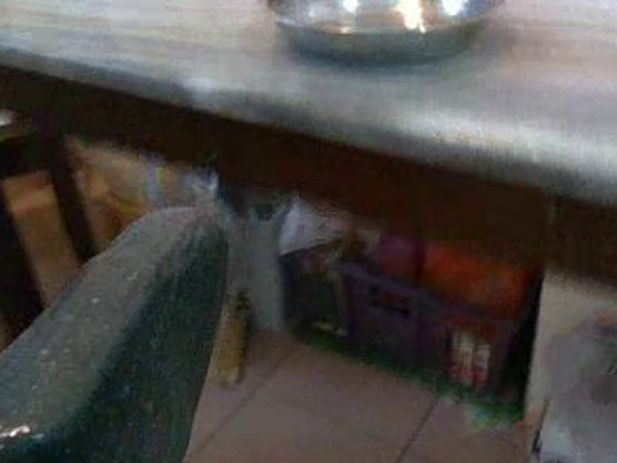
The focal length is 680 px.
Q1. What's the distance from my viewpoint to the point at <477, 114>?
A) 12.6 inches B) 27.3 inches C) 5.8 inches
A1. A) 12.6 inches

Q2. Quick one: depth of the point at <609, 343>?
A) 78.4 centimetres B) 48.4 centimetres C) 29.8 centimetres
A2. A) 78.4 centimetres

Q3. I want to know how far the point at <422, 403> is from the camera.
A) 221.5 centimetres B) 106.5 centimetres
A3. B) 106.5 centimetres

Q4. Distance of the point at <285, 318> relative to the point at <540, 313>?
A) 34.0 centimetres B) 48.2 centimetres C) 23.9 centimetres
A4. B) 48.2 centimetres

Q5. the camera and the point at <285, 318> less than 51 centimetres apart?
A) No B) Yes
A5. A) No

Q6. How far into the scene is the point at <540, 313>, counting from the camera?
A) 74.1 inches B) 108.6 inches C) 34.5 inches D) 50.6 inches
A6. C) 34.5 inches

